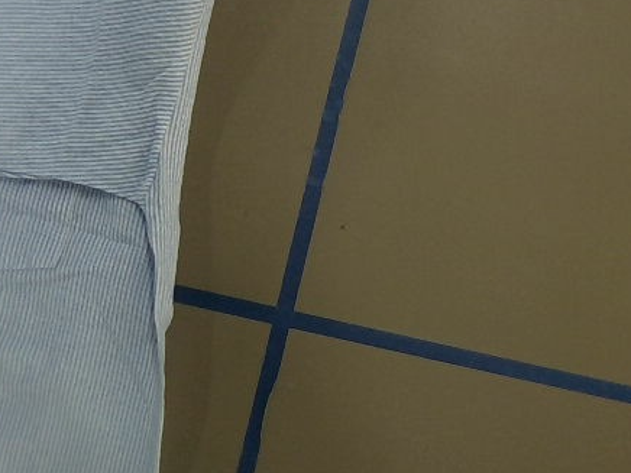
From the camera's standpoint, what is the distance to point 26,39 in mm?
363

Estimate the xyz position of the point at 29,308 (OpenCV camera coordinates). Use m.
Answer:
(-0.155, 0.039, 0.371)

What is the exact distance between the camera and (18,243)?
0.370 metres

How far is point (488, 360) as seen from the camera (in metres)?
0.382

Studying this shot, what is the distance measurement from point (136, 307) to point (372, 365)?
135 millimetres

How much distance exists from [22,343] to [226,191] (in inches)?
5.38

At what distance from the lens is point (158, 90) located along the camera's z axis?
35.2cm

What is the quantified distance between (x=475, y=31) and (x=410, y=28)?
0.037 m

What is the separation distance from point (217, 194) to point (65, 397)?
0.138 metres

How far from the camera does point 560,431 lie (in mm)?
386

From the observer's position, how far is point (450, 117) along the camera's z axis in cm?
37.4

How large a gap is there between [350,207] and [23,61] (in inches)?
7.72

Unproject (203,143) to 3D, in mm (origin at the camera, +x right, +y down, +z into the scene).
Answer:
(-62, -52, 372)

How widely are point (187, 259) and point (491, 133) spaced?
185 mm

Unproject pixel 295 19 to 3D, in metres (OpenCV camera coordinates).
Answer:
(-0.011, -0.121, 0.368)

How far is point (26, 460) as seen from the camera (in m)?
0.377

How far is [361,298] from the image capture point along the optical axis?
37.9cm

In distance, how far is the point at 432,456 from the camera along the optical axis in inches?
15.16
